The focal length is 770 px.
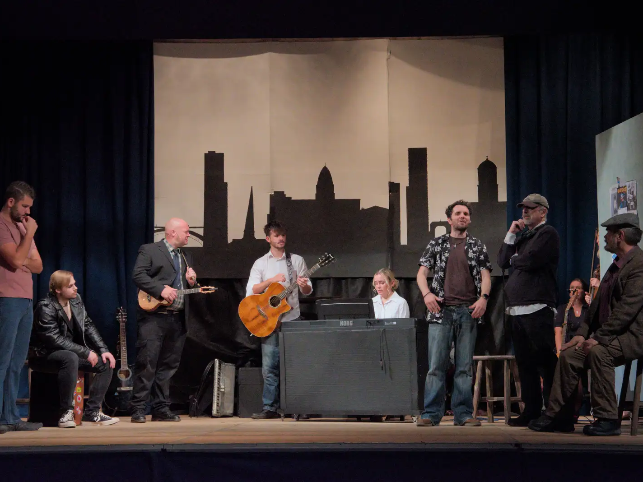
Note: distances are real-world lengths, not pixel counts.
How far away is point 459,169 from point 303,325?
2.49m

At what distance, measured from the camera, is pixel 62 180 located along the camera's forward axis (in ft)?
24.5

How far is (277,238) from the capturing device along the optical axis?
21.6ft

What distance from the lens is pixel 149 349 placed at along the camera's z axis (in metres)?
6.24

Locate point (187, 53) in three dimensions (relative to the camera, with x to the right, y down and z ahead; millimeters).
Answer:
(-1320, -1848, 7520)

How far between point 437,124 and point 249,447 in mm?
4500

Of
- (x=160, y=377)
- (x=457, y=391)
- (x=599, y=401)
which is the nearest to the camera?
(x=599, y=401)

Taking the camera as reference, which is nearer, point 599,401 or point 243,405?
point 599,401

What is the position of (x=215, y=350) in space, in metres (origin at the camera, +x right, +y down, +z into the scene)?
(-1.00, 1.04, 7.25)

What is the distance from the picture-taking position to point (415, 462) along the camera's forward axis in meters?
3.57

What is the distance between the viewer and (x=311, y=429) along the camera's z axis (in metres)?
4.89

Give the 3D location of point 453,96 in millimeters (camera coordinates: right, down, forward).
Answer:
(1260, -1386, 7335)

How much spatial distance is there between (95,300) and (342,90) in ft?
10.2

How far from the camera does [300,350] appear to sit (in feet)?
18.6

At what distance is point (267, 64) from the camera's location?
7.46m

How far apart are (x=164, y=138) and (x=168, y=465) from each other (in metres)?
4.45

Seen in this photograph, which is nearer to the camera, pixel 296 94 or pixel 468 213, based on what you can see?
pixel 468 213

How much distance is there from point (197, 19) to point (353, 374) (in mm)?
2826

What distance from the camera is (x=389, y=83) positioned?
290 inches

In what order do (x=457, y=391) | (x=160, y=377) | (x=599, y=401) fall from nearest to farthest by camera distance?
(x=599, y=401), (x=457, y=391), (x=160, y=377)

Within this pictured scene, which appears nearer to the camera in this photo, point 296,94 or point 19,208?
point 19,208

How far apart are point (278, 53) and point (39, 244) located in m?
2.97

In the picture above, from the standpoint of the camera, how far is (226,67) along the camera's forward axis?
295 inches
